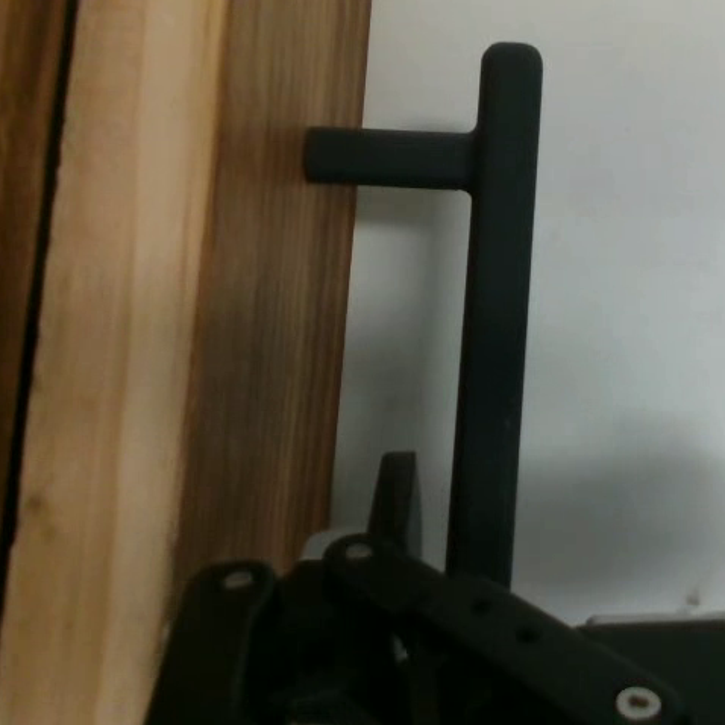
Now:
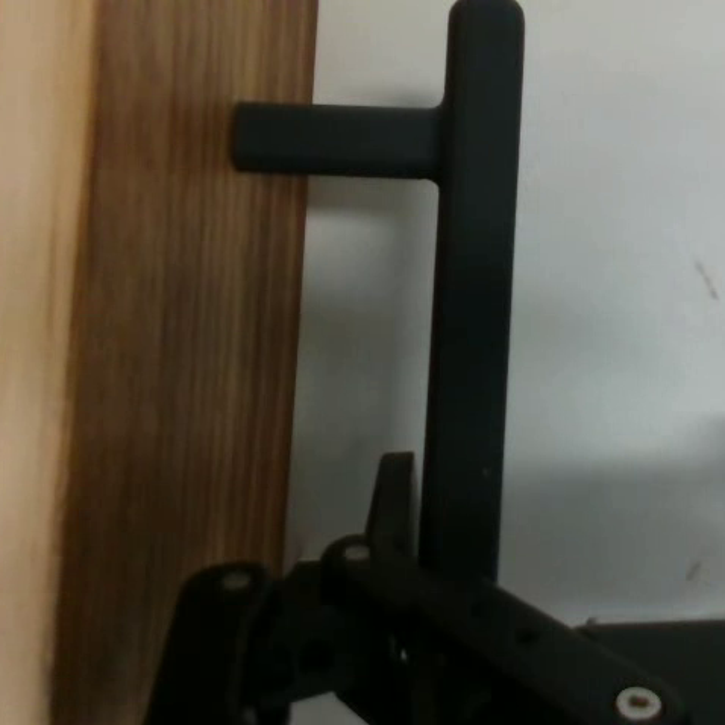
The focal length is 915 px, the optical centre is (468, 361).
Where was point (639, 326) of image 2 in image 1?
[681, 330]
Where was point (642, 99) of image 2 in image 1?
[686, 132]
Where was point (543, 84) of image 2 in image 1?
[599, 117]
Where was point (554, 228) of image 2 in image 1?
[606, 242]
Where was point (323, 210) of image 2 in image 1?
[402, 223]
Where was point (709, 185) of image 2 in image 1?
out of view
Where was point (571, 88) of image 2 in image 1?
[623, 121]
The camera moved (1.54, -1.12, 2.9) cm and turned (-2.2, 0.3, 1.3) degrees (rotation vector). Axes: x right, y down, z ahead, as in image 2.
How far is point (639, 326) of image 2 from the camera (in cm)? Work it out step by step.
Same point in image 1: (681, 330)
Lens distortion: small
Corrected for the turn = (681, 330) rotated by (2.2, -0.3, -1.3) degrees = (675, 290)
Disparity in x = 675 - 639 = 36 px
Pixels from centre = 675 - 468 = 207 px
Depth = (focal length × move right - pixels from centre × move ahead) / disparity = (915 × 1.54 - 207 × 2.9) / 36 = (1409.1 - 600.3) / 36 = 808.8 / 36 = 22.5 cm
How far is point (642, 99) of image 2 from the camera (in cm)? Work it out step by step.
Same point in image 1: (686, 132)
Lens distortion: small
Corrected for the turn = (686, 132) rotated by (2.2, -0.3, -1.3) degrees = (678, 90)
Disparity in x = 678 - 642 = 36 px
Pixels from centre = 678 - 468 = 210 px
Depth = (focal length × move right - pixels from centre × move ahead) / disparity = (915 × 1.54 - 210 × 2.9) / 36 = (1409.1 - 609) / 36 = 800.1 / 36 = 22.2 cm
